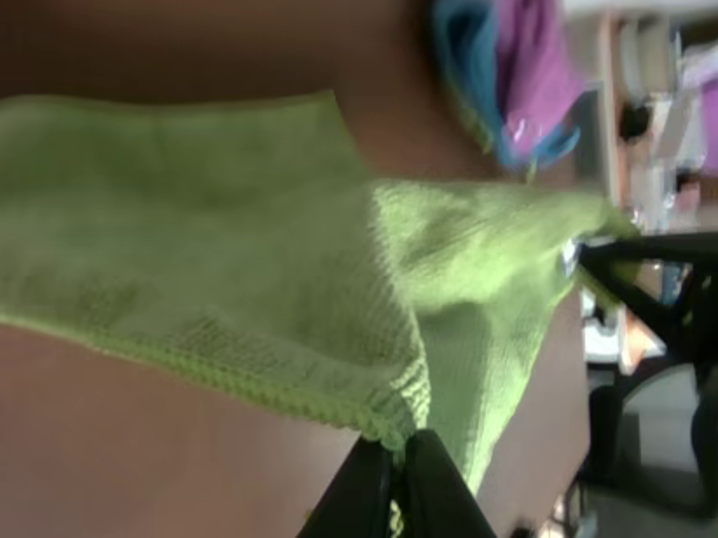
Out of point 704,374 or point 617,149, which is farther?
point 617,149

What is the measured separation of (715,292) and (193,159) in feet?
0.91

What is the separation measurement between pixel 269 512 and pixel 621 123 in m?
1.18

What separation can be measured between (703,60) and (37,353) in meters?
1.57

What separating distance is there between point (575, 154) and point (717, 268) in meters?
0.82

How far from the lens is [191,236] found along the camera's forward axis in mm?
286

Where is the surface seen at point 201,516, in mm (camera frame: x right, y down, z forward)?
(-88, 138, 325)

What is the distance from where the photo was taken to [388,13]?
1.591ft

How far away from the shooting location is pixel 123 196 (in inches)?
10.73

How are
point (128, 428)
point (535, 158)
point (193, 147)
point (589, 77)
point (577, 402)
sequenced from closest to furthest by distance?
1. point (128, 428)
2. point (193, 147)
3. point (535, 158)
4. point (577, 402)
5. point (589, 77)

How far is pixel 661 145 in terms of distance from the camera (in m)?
1.26

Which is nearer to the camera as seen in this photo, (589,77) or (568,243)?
(568,243)

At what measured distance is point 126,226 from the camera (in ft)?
0.88

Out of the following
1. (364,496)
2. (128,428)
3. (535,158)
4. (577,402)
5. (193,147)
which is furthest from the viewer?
(577,402)

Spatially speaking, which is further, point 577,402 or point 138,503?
point 577,402

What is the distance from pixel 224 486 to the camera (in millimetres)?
339

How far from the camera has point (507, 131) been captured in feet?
2.02

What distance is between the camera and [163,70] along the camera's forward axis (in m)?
0.31

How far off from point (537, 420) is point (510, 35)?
0.50 meters

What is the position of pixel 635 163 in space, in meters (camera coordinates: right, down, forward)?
(0.647, -0.248, 1.284)

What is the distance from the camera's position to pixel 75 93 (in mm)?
269

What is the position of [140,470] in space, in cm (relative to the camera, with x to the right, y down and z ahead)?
(-11.0, 10.2, 29.6)

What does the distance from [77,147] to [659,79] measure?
1.29m
